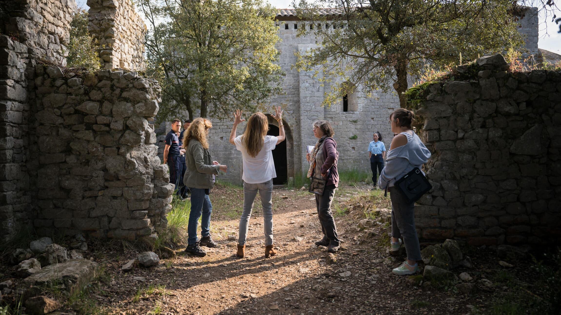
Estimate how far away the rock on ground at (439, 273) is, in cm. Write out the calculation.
Endpoints: (423, 272), (452, 275)
True size ≈ 30.7 cm
Size in the image = √((452 − 423)² + (275 − 272)²) = 29 px
Focal length ≈ 340 px
Distance from the camera = focal length × true size ÷ size in the image = 340 × 30.7 ÷ 29 = 359.9 cm
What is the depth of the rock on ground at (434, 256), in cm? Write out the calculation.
Endpoints: (421, 258), (450, 258)
True size ≈ 32.2 cm
Size in the image = 450 − 421 = 29 px
Distance from the camera = focal length × true size ÷ size in the image = 340 × 32.2 ÷ 29 = 377.5 cm
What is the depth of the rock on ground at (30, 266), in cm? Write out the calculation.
Endpoints: (16, 274), (39, 262)
True size ≈ 27.2 cm
Size in the image = √((39 − 16)² + (274 − 262)²) = 26 px
Distance from the camera = focal length × true size ÷ size in the image = 340 × 27.2 ÷ 26 = 355.7 cm
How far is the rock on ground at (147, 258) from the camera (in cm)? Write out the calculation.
Endpoints: (137, 258), (159, 259)
True size ≈ 26.1 cm
Size in the image = √((159 − 137)² + (259 − 258)²) = 22 px
Distance from the camera = focal length × true size ÷ size in the image = 340 × 26.1 ÷ 22 = 403.4 cm
